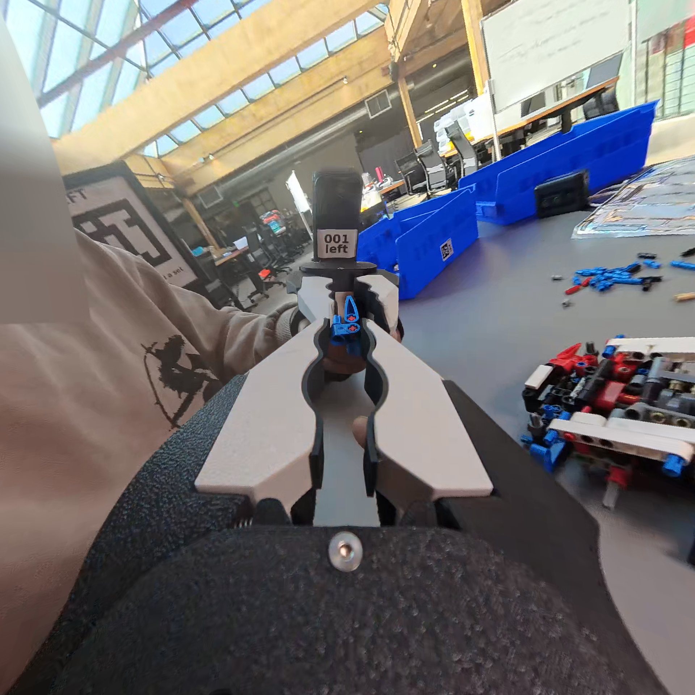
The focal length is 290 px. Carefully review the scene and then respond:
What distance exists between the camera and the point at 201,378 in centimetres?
33.4

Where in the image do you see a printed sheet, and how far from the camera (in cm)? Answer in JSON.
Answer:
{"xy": [647, 203], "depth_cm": 38.5}

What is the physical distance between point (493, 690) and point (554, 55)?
11.258 feet

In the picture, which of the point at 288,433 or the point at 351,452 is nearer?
the point at 288,433

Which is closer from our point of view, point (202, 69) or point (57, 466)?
point (57, 466)

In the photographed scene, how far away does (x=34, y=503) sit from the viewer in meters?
0.168

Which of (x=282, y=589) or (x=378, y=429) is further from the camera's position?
(x=378, y=429)

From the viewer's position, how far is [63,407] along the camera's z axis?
8.06 inches

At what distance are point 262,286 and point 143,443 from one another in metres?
4.793

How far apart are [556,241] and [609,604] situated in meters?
0.525

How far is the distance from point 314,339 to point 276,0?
5846 mm

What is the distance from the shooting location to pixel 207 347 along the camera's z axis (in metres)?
0.389

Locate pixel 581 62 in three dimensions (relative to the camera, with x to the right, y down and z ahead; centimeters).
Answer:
(173.7, -211.3, 216.4)

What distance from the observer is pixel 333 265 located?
27.7cm

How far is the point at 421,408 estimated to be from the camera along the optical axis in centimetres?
8.3

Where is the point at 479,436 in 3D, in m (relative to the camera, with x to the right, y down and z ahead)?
(0.034, 0.023, 0.075)

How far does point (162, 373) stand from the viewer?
29.9 cm

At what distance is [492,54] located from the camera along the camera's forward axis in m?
2.231
